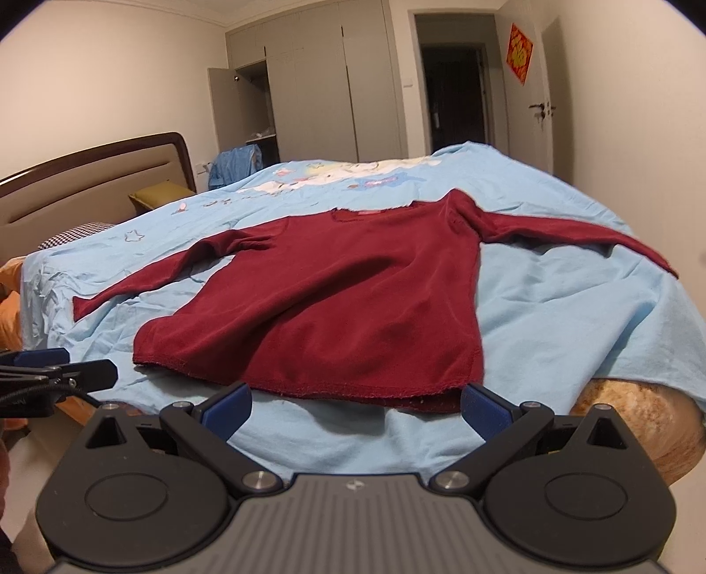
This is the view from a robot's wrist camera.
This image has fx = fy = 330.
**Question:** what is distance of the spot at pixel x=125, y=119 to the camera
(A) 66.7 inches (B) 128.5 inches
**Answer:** A

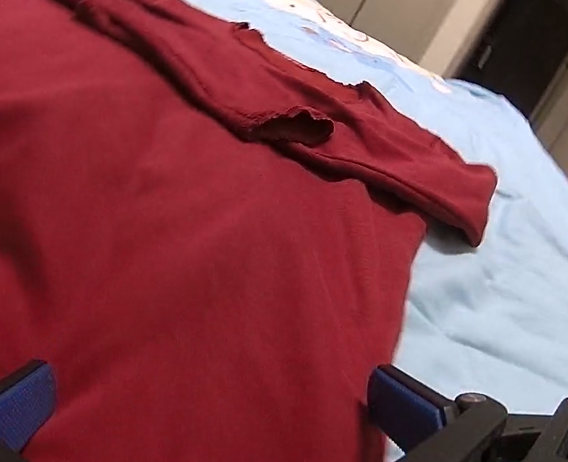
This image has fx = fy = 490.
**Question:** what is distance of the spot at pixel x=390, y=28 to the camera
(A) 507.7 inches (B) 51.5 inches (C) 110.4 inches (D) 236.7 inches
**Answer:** C

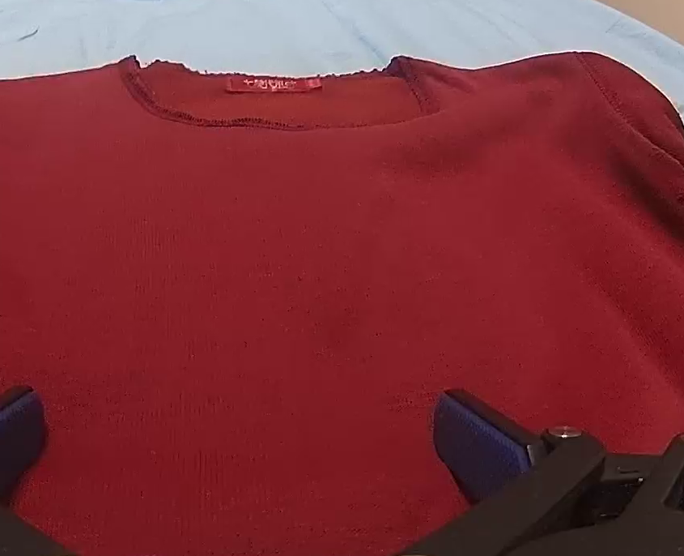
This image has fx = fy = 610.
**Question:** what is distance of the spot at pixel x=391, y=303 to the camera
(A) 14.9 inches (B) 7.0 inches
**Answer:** B

